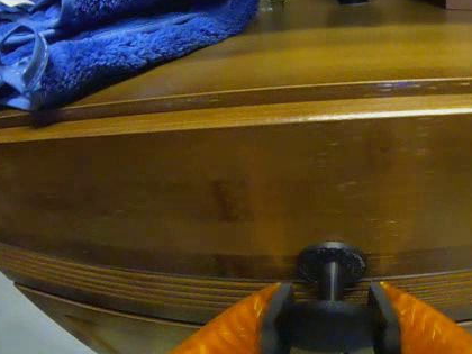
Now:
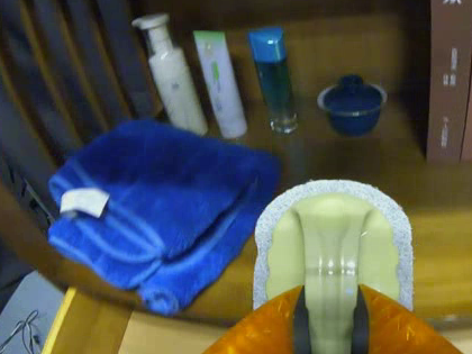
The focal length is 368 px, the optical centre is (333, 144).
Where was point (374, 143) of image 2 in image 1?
[377, 9]
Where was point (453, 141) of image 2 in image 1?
out of view
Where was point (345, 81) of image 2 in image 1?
out of view
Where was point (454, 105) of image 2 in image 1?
out of view
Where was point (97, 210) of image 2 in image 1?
[14, 5]
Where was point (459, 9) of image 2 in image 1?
out of view
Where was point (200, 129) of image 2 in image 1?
hidden
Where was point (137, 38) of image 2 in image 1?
out of view
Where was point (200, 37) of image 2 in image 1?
out of view
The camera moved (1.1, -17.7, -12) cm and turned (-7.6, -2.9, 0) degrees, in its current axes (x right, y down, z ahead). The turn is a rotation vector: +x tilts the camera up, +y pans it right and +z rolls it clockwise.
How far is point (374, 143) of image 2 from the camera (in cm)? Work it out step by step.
Same point in image 1: (377, 9)
Lens distortion: too large to triangulate
Depth ≈ 40.5 cm
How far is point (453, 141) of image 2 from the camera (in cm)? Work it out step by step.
Same point in image 1: out of view, so can't triangulate
Depth ≈ 35.0 cm
